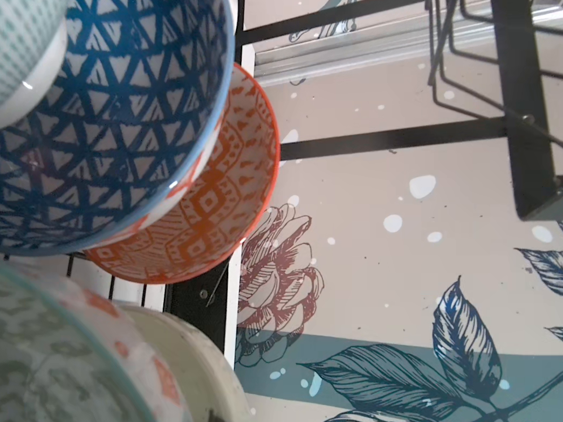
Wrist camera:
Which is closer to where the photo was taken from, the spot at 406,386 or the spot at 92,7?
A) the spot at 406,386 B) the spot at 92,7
B
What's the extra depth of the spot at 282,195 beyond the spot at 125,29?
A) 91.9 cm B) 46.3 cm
B
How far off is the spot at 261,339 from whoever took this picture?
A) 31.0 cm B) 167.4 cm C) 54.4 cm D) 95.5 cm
C
